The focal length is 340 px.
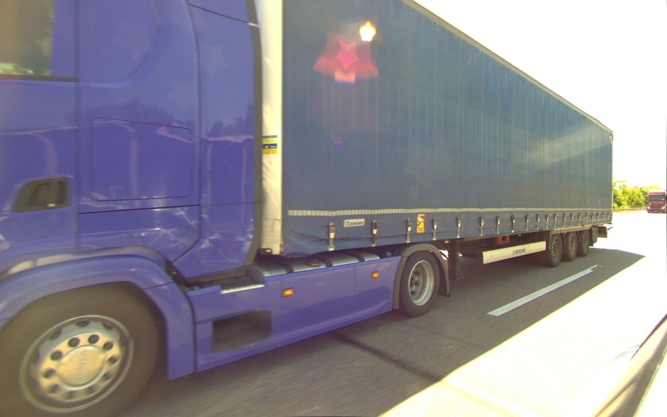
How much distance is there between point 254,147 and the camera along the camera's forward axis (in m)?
3.03

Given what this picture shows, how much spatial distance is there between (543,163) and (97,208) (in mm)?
8078

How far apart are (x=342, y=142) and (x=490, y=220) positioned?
3.51m

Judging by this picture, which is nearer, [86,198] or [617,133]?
[86,198]

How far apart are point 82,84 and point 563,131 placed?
9.50 m

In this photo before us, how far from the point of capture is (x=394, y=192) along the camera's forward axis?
163 inches

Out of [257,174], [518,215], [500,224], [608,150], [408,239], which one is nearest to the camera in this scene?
[257,174]

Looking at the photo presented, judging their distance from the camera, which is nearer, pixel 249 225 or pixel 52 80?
pixel 52 80

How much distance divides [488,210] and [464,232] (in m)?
0.87

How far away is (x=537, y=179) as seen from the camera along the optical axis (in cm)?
721

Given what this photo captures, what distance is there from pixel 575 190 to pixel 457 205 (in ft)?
19.3

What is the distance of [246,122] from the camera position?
9.77 feet

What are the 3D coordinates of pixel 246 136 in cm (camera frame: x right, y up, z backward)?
(-71, 57, -298)

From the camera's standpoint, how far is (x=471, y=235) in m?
5.52

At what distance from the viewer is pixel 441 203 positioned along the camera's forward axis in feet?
15.9

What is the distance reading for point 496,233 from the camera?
20.0 feet

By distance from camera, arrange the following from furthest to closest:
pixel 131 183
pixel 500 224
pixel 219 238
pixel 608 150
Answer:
pixel 608 150
pixel 500 224
pixel 219 238
pixel 131 183

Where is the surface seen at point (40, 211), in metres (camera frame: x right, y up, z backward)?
(-1.78, -0.04, -2.12)

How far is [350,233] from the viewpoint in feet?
12.2

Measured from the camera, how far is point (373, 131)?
3.92m

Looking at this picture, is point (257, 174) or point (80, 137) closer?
point (80, 137)

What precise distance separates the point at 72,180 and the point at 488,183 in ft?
18.5

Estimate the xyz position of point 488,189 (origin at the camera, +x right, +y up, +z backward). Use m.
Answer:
(2.68, 0.24, -5.78)
